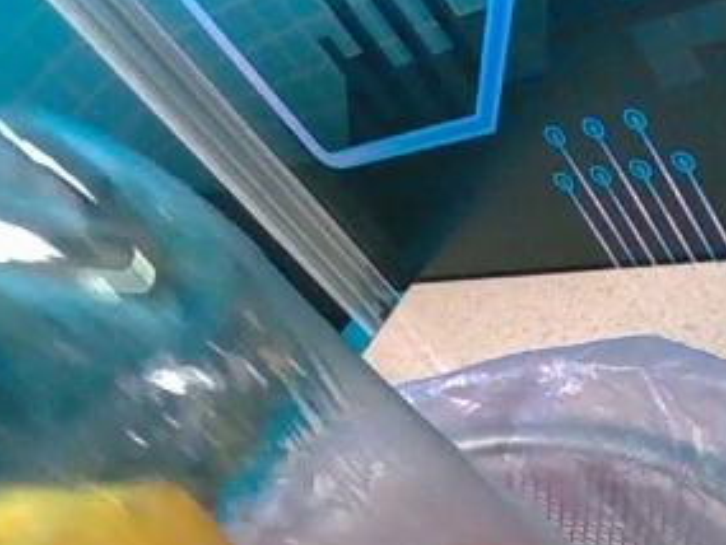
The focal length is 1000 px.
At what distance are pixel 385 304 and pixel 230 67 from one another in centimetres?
27.2

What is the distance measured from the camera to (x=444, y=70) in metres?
0.738

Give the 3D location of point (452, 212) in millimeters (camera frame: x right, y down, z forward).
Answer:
(77, -50, 863)

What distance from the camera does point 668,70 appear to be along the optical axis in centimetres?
61.0

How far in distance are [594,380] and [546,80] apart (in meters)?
0.514

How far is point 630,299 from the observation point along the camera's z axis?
2.400 feet

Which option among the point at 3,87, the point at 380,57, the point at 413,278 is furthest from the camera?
the point at 413,278

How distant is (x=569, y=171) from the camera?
73.4cm

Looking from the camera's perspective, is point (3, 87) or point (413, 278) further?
point (413, 278)

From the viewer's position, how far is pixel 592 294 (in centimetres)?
77.1

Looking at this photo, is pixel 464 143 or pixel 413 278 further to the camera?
pixel 413 278

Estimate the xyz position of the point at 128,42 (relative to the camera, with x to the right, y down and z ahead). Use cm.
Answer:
(-18.9, -18.8, 90.9)

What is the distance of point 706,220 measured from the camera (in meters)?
0.678

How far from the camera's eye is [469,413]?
22.4 cm

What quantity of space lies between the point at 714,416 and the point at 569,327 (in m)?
0.594

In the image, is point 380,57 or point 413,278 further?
point 413,278

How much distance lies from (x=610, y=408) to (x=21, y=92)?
76.6cm

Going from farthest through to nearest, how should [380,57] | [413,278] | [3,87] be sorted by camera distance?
[413,278]
[3,87]
[380,57]

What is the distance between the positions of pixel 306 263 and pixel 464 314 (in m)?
0.189

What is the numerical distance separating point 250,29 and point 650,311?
0.388 meters

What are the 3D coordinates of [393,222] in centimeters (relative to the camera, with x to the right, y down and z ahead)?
(3.0, -4.4, 93.0)

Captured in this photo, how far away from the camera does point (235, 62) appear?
88.9cm

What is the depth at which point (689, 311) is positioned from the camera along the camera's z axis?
67.5cm
